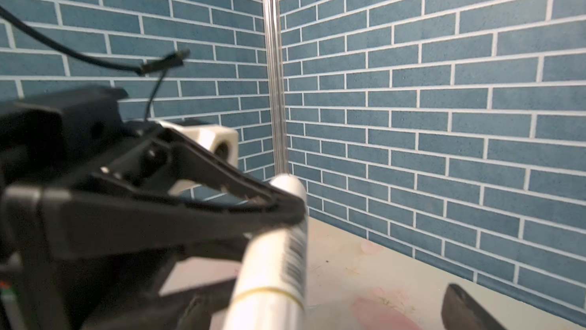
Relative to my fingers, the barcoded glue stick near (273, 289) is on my left.
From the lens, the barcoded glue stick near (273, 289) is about 0.088 m away.
